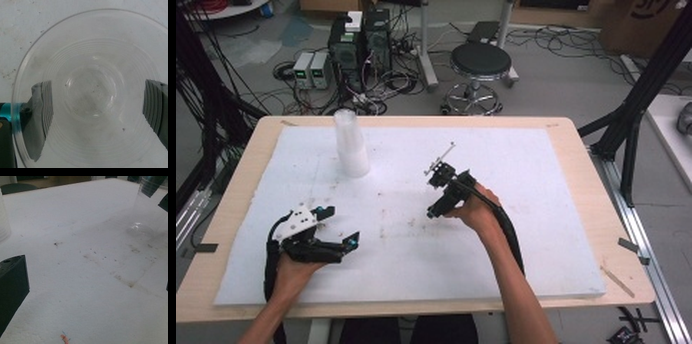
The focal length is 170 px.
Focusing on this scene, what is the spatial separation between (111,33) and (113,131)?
9.5 centimetres

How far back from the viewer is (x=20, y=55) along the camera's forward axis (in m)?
0.160

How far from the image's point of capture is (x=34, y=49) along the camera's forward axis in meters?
0.161

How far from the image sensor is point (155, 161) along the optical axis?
0.511ft

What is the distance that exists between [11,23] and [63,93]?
87 millimetres

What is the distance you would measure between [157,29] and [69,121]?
128mm

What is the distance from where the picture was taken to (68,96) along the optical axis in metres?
0.158

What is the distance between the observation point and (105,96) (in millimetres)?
160

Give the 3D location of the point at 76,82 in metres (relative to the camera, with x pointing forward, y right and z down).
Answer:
(0.160, -0.007, -0.001)

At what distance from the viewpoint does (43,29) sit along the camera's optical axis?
0.164 m

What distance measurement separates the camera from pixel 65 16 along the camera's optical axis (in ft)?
0.546

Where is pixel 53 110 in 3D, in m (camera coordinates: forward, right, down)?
(0.154, -0.028, 0.025)

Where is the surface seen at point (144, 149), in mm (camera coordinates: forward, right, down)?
(156, 57, 61)

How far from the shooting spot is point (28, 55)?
16.1cm

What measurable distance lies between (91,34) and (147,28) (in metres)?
0.057

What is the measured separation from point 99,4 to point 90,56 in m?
0.057

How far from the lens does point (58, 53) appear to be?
16.1 cm
